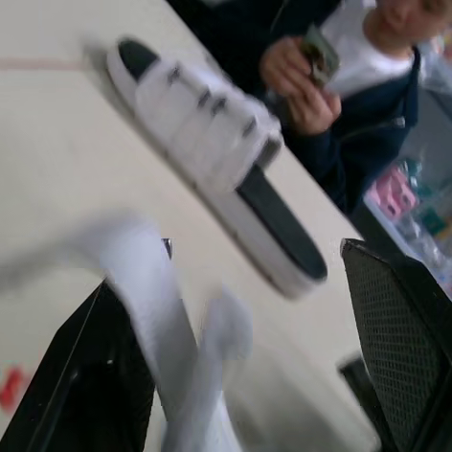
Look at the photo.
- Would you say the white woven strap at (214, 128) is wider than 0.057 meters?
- yes
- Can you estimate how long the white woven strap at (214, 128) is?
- 0.107 meters
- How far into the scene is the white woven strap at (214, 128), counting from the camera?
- 0.287 meters
